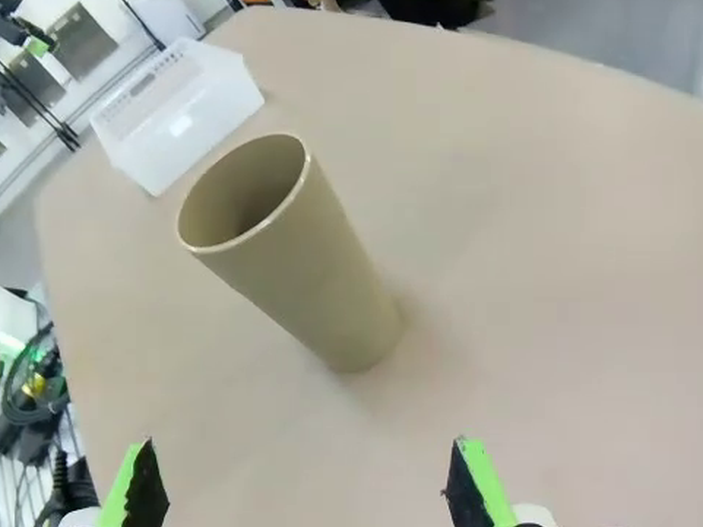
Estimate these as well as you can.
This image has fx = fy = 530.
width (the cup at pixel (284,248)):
2.8 inches
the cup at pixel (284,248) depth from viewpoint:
10.2 inches
